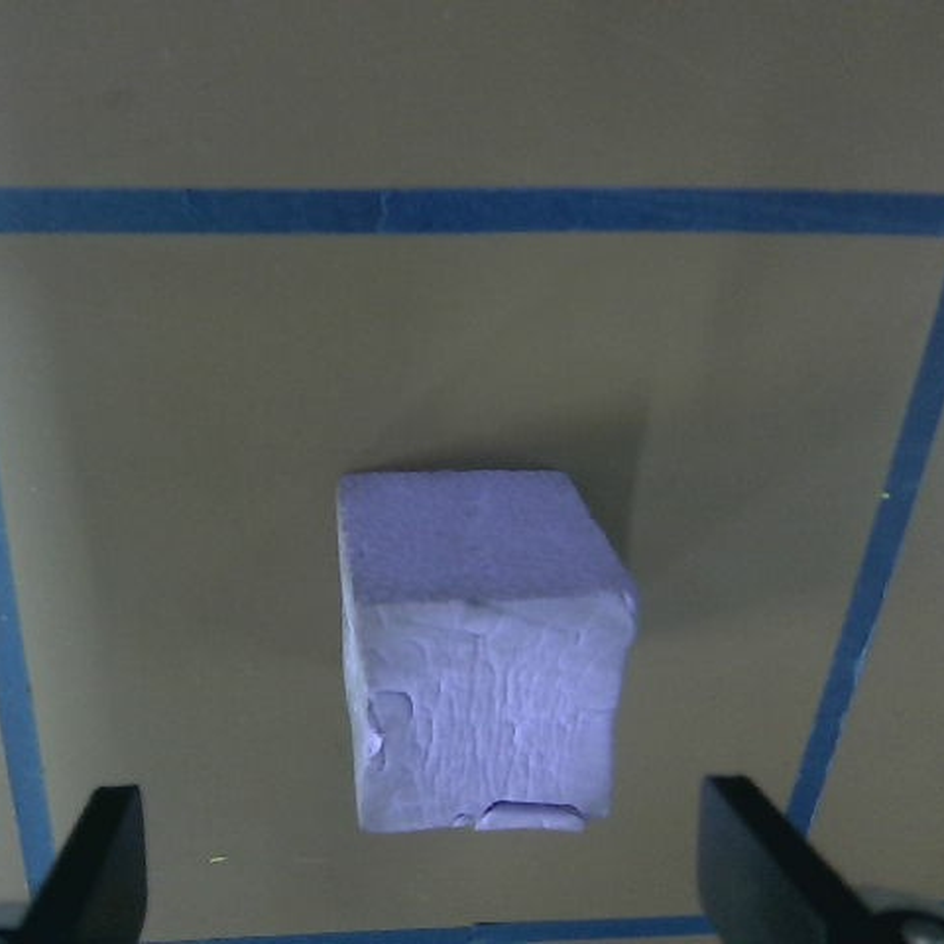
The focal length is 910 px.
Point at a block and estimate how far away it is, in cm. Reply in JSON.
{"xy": [480, 651], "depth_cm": 18.0}
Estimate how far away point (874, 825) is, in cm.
29.6
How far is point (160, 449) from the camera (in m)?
0.226
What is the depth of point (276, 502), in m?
0.234
